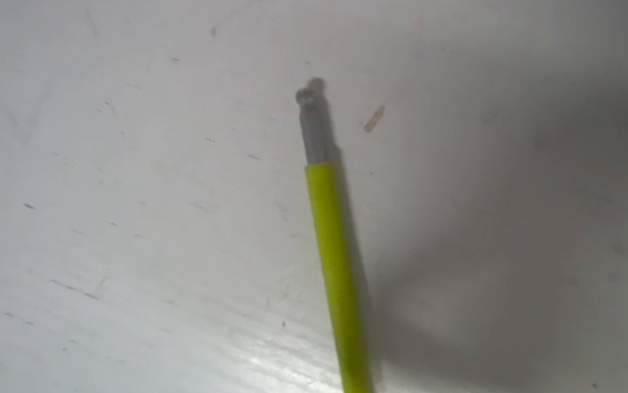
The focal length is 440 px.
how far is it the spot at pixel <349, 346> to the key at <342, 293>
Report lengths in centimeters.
1.4cm
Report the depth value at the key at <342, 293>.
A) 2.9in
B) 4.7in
B
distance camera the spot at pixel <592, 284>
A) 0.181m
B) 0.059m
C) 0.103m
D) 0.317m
C
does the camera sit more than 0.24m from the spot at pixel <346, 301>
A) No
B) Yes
A
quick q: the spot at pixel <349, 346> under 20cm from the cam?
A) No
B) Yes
B
